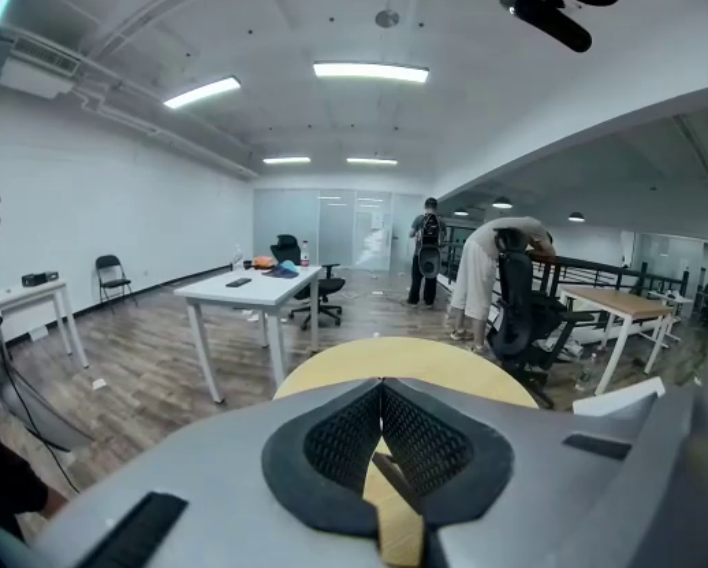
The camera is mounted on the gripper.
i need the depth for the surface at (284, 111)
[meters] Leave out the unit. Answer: 3.71
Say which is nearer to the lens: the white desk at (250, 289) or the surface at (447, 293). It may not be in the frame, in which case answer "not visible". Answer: white desk at (250, 289)
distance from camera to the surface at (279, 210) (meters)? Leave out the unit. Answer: 6.00
